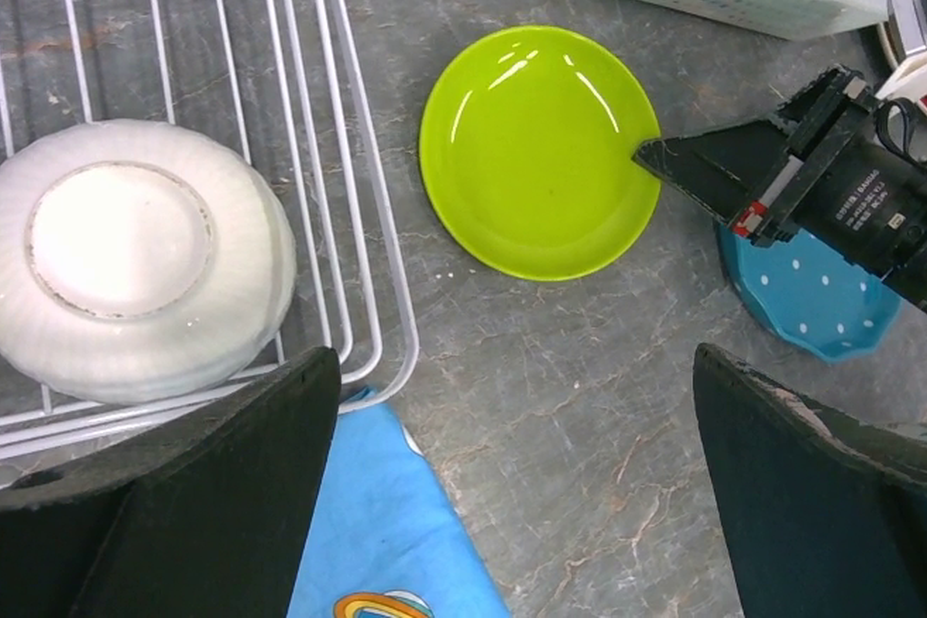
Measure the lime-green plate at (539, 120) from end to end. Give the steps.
True size ≈ 15.3 cm
Endpoints: (536, 25), (542, 279)
Size in the image = √((542 - 536)² + (279 - 25)²) = 254 px
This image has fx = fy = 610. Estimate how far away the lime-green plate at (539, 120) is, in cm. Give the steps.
Distance = focal length × true size / size in the image = 610 × 15.3 / 254 = 36.7 cm
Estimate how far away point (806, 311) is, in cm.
46.3
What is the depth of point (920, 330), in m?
0.538
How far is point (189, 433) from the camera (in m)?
0.091
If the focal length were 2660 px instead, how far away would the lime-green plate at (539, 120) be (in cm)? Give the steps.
Distance = focal length × true size / size in the image = 2660 × 15.3 / 254 = 160.2 cm
